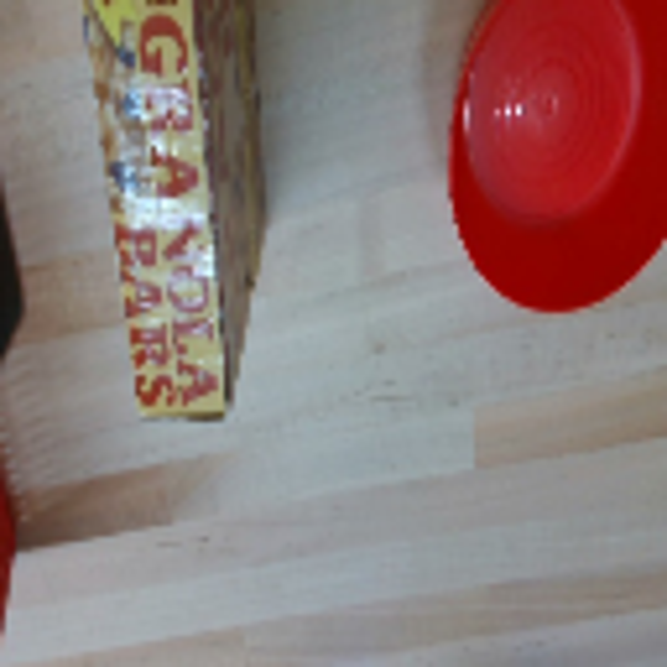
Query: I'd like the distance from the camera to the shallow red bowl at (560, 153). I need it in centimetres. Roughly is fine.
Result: about 33 cm
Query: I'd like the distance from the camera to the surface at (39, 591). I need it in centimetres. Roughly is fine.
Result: about 42 cm
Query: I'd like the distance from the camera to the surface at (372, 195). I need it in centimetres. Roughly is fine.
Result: about 33 cm
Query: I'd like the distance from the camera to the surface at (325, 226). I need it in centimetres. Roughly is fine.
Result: about 34 cm
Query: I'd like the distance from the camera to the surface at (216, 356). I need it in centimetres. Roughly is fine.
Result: about 20 cm
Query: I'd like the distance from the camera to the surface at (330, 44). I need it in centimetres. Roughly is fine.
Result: about 31 cm
